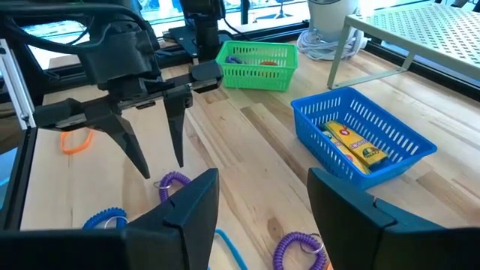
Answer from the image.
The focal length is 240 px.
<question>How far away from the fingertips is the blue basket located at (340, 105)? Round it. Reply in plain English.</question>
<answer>Right now, the blue basket located at (340, 105) is 32 centimetres from the gripper tips.</answer>
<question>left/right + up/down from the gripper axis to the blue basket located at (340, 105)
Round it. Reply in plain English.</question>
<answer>The sideways and vertical offset from the gripper's axis to the blue basket located at (340, 105) is 14 centimetres right and 4 centimetres down.</answer>
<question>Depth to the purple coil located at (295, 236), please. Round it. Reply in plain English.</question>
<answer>The purple coil located at (295, 236) sits 25 centimetres from the camera.</answer>
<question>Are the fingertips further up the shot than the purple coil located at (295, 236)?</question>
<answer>Yes.</answer>
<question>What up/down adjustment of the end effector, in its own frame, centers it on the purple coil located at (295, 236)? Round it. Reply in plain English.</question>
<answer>To bring the jaws onto the purple coil located at (295, 236) vertically in the wrist view, the gripper should travel 13 centimetres down.</answer>
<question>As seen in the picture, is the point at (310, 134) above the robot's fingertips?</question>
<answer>Yes.</answer>
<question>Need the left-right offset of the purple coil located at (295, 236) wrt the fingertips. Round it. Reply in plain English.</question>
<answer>Measured left/right from the fingertips, the purple coil located at (295, 236) sits 4 centimetres right.</answer>
